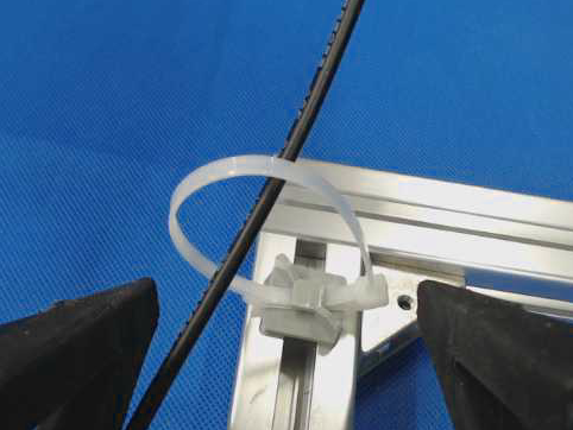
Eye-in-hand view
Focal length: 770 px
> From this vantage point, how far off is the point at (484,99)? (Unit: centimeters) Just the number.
28.7
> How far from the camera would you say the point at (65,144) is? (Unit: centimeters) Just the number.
25.3
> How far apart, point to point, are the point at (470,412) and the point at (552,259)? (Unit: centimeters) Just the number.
9.5
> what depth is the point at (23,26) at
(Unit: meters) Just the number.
0.284
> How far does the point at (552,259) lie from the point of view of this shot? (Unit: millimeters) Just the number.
210
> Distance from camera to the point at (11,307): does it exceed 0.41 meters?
Nope
